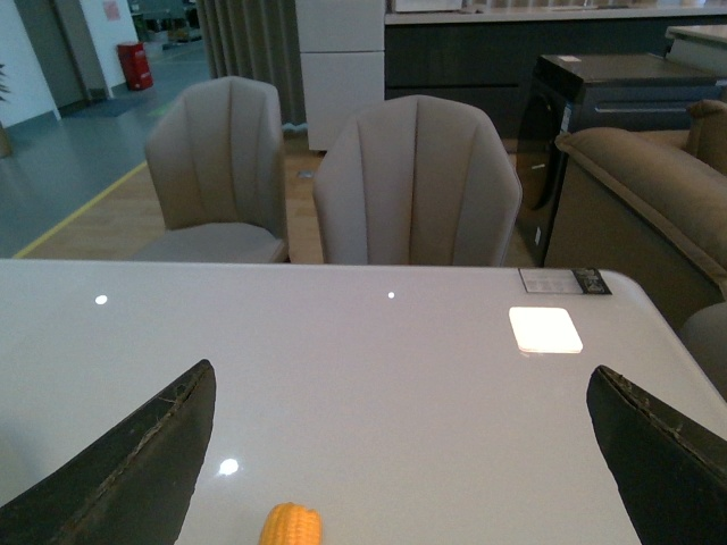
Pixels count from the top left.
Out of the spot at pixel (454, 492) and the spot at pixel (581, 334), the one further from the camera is the spot at pixel (581, 334).
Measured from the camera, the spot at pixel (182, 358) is 62.5 cm away.
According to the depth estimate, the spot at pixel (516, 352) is 62.6 cm from the camera.
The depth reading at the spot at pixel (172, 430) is 7.9 cm.
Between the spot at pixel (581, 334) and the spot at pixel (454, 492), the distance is 33.4 cm.
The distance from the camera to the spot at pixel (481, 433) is 51.3 cm.
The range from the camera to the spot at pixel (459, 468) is 47.4 cm.
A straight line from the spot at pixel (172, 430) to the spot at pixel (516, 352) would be 60.4 cm long.
